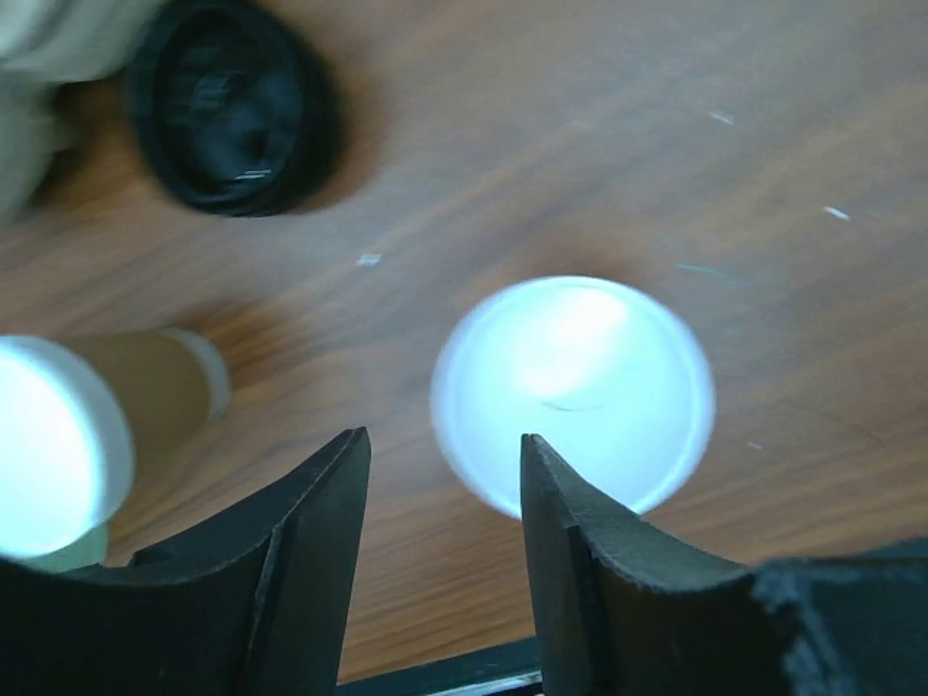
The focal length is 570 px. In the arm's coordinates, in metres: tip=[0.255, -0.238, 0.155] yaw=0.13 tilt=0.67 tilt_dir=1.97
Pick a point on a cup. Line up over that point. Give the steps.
Cup: pixel (94, 406)
Spot straight below the gripper: (476, 396)
Gap right in the picture: about -0.151 m
Gap up in the picture: about -0.013 m
Picture right, in the arm's axes = (cos(yaw), sin(yaw)) = (cos(0.13), sin(0.13)) = (0.992, 0.130)
Picture up, in the arm's axes = (-sin(yaw), cos(yaw)) = (-0.130, 0.992)
Move = gap right * picture right + gap up * picture up = -0.151 * (0.992, 0.130) + (-0.013) * (-0.130, 0.992) = (-0.148, -0.033) m
Target = tip + move = (0.255, -0.238) + (-0.148, -0.033) = (0.107, -0.271) m
Length of the move = sqrt((-0.148)^2 + (-0.033)^2) = 0.152 m
Already lined up (within 0.02 m)? 0.152 >= 0.02, so no
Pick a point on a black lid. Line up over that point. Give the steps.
Black lid: pixel (234, 105)
Spot straight below the gripper: (476, 396)
Gap right in the picture: about -0.127 m
Gap up in the picture: about 0.112 m
Picture right, in the arm's axes = (cos(yaw), sin(yaw)) = (cos(0.13), sin(0.13)) = (0.992, 0.130)
Picture up, in the arm's axes = (-sin(yaw), cos(yaw)) = (-0.130, 0.992)
Move = gap right * picture right + gap up * picture up = -0.127 * (0.992, 0.130) + 0.112 * (-0.130, 0.992) = (-0.141, 0.095) m
Target = tip + move = (0.255, -0.238) + (-0.141, 0.095) = (0.114, -0.143) m
Length of the move = sqrt((-0.141)^2 + 0.095^2) = 0.170 m
Already lined up (within 0.02 m)? 0.170 >= 0.02, so no
